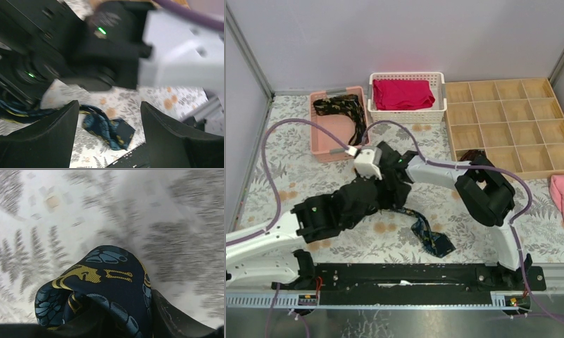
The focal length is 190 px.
sideways offset of the folded fabric near (102,276) from fingertips:
Left: 1.9 centimeters.
